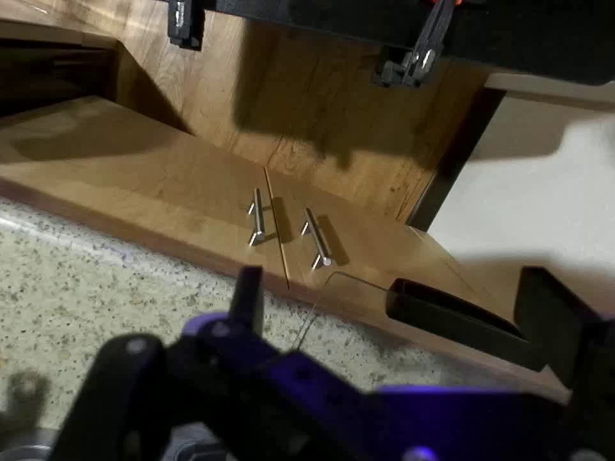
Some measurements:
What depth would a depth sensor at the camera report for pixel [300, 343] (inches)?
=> 16.8
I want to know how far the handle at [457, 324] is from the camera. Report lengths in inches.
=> 19.5
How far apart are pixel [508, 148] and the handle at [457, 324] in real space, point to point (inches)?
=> 27.4
